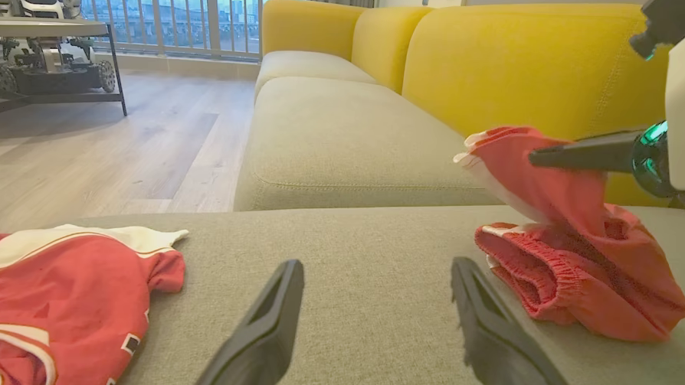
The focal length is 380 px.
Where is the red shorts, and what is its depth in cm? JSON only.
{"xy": [578, 282], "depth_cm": 27.1}
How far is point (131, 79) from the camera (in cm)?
290.9
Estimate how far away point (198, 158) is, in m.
1.60
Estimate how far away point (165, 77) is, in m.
3.14
